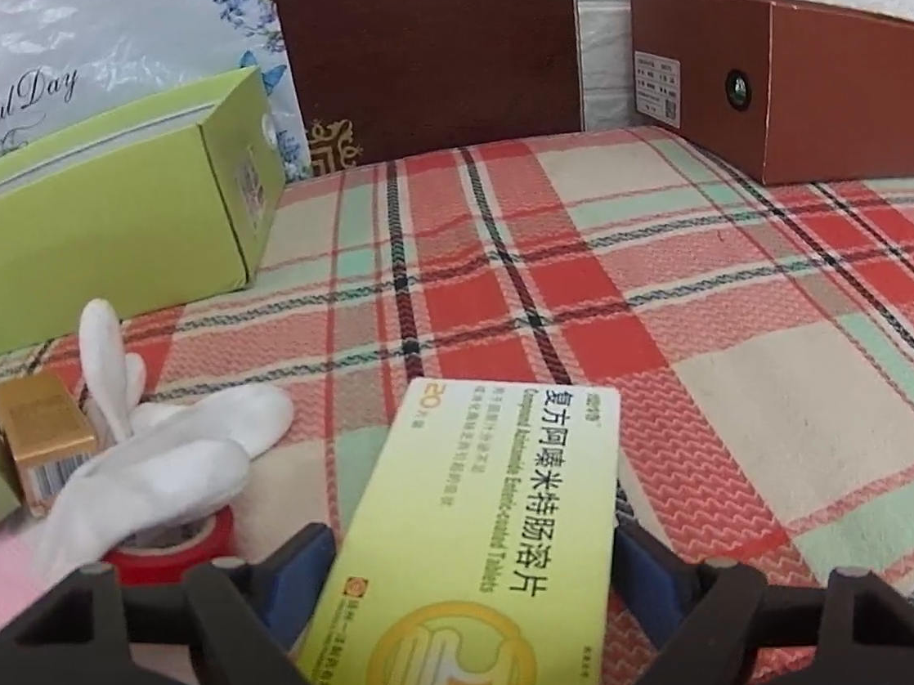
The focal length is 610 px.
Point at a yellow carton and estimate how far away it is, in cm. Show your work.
Location: (470, 575)
Opposite edges: (342, 545), (609, 561)
Apparent span = sqrt((609 - 342)^2 + (561 - 545)^2) = 267 px
Actual span: about 5.8 cm
Distance = focal length * actual span / apparent span = 610 * 5.8 / 267 = 13.3 cm
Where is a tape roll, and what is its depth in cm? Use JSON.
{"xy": [157, 557], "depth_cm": 13.3}
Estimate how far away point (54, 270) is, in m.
0.255
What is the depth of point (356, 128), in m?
0.405
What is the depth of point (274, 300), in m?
0.277
